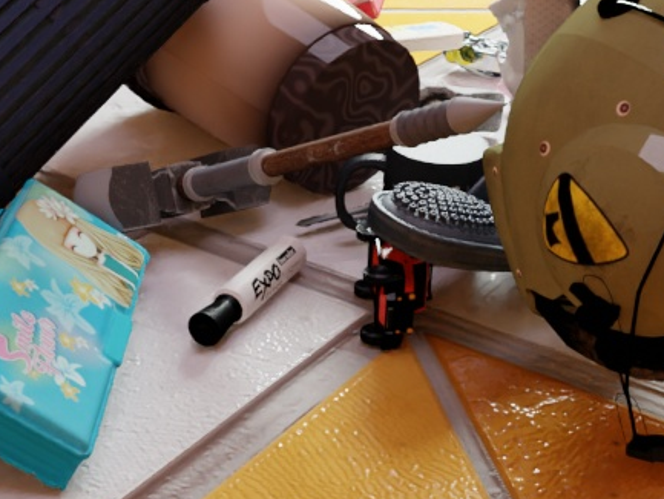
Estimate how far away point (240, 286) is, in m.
0.88
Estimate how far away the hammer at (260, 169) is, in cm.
86.8
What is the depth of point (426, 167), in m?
0.95
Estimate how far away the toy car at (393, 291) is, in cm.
89.5
